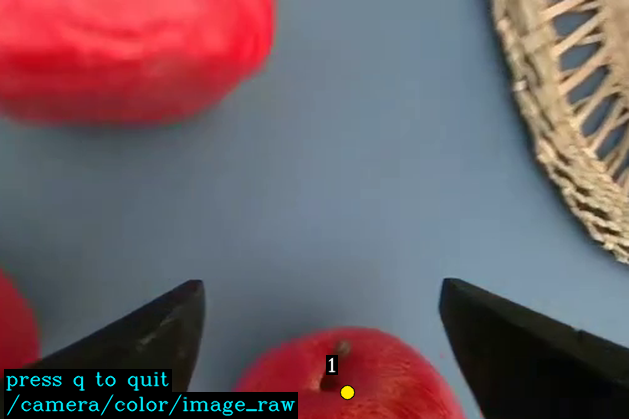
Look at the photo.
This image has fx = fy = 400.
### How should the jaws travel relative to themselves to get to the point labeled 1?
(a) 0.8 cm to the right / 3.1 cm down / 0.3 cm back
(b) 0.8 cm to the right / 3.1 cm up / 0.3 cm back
(a)

